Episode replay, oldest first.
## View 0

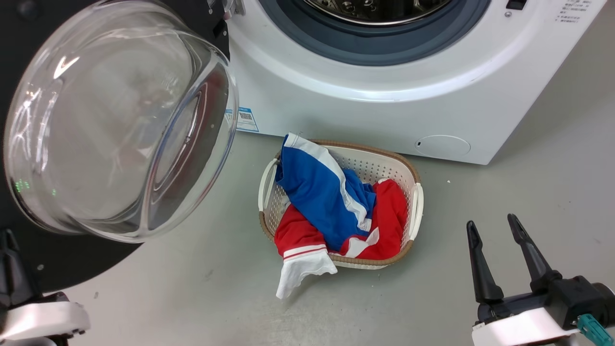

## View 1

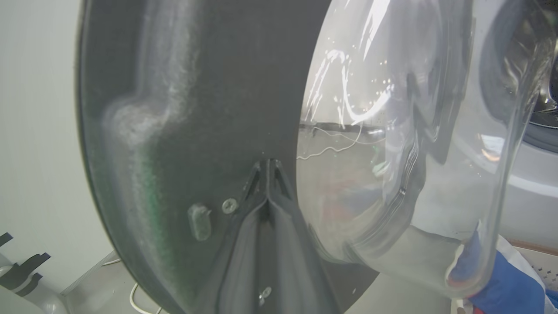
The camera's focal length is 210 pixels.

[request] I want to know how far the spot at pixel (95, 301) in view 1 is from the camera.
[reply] About 25.6 inches.
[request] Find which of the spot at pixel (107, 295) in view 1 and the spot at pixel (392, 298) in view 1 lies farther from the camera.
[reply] The spot at pixel (107, 295) in view 1.
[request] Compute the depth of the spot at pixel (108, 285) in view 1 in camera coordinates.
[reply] About 27.6 inches.
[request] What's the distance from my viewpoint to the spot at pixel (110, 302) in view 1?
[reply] About 25.4 inches.
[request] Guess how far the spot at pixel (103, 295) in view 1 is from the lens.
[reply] About 26.4 inches.
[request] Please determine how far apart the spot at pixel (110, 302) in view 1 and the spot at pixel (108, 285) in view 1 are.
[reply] About 3.0 inches.
